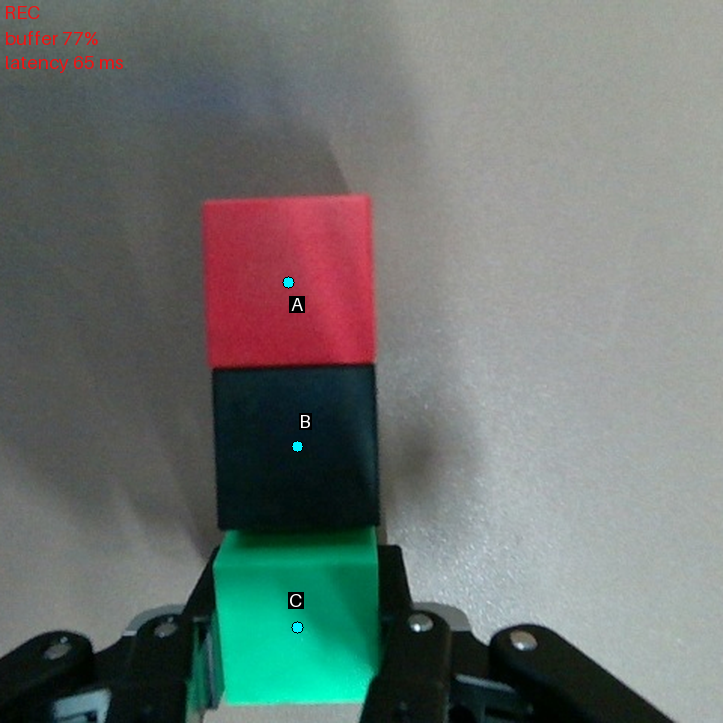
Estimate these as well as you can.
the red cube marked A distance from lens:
12 cm
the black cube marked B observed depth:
12 cm
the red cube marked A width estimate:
3 cm
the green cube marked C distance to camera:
12 cm
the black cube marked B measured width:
3 cm
